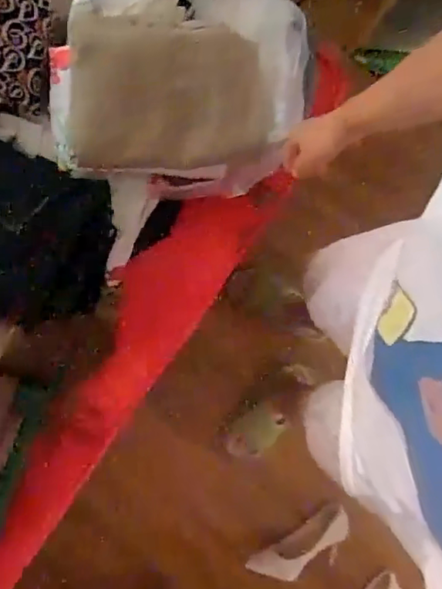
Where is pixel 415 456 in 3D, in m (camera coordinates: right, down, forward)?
(0.113, 0.092, 0.370)

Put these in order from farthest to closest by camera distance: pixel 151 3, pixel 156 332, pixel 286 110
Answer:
pixel 156 332 → pixel 286 110 → pixel 151 3

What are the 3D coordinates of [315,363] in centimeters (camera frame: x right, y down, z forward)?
(15.1, 10.7, 98.1)

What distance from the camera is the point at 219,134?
788 millimetres

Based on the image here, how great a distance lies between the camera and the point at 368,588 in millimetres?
1416

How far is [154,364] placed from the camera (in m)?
0.92

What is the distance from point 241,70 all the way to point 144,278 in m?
0.35

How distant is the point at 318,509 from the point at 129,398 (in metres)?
0.67

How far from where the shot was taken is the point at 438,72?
59.1 centimetres

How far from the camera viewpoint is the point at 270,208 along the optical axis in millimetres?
853

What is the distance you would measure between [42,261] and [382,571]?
3.605ft

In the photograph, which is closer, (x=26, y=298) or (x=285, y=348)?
(x=26, y=298)

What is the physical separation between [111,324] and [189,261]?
15.8 centimetres

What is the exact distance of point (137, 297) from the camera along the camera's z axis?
2.872 ft

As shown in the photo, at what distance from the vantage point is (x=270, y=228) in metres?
0.87

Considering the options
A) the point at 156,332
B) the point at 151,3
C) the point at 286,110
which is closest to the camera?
the point at 151,3

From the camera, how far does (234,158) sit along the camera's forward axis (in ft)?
2.65

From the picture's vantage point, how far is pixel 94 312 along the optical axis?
33.80 inches

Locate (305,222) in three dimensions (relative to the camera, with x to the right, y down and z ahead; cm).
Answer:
(13.0, -11.8, 88.0)

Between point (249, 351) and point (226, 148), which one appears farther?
point (249, 351)

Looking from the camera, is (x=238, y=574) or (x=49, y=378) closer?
(x=49, y=378)

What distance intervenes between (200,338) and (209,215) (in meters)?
0.21

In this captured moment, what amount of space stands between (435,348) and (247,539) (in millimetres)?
1163
